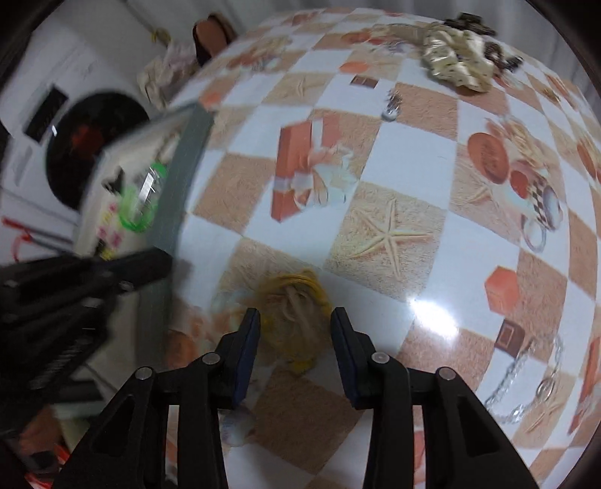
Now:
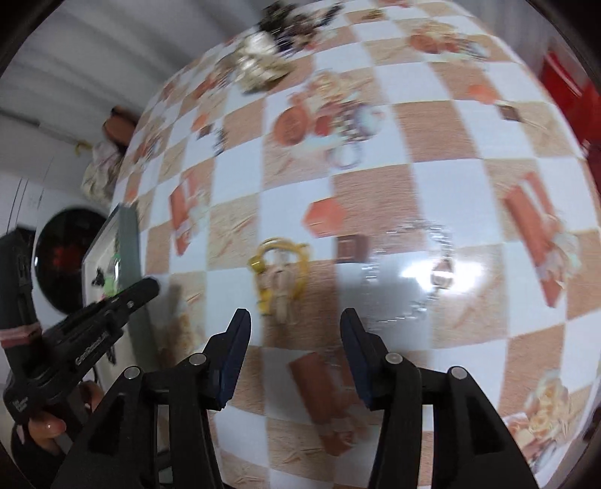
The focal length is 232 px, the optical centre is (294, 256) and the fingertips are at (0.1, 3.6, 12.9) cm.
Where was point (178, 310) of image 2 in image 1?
[234, 297]
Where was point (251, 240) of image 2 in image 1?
[418, 267]
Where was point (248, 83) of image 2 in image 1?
[441, 70]
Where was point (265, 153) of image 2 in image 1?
[458, 165]
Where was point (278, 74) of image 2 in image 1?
[478, 87]
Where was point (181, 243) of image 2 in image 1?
[286, 203]
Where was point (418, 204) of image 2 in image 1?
[560, 320]
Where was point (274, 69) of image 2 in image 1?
[479, 80]
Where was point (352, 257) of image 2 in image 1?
[506, 347]
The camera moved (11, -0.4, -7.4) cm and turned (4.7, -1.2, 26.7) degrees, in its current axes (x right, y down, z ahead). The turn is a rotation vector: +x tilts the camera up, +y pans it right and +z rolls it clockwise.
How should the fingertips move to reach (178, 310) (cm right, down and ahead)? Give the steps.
In image 1: (234, 297)
Lens distortion: too large to triangulate
Estimated depth ≈ 22.7 cm
Right of the camera ≈ -12.8 cm
Down from the camera ≈ 5.8 cm
From the fingertips = (right, down, depth) − fingertips = (-12.8, 5.8, 22.7) − (0.1, 3.6, 12.9) = (-12.9, 2.2, 9.8) cm
Between the fingers? no
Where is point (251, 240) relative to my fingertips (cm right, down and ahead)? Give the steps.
In image 1: (418, 267)
Lens distortion: significant, but it mostly cancels in the depth
With the camera's turn undone = (418, 267) rotated by (-4.7, 1.2, -26.7) degrees = (420, 227)
Shift in x = 420 − 251 = 169 px
Pixels from centre = 420 − 294 = 126 px
Depth = (focal length × move right − pixels from centre × move ahead) / shift = (232 × 11 − 126 × (-7.4)) / 169 = (2552 − (-932.4)) / 169 = 3484.4 / 169 = 20.6 cm
Right of the camera = (x − centre x) × depth / focal length = (251 − 294) × 20.6 / 232 = -3.8 cm
Down from the camera = (y − centre y) × depth / focal length = (240 − 256) × 20.6 / 232 = -1.4 cm
From the fingertips = (right, down, depth) − fingertips = (-3.8, -1.4, 20.6) − (0.1, 3.6, 12.9) = (-3.9, -5.0, 7.7) cm
Between the fingers? no
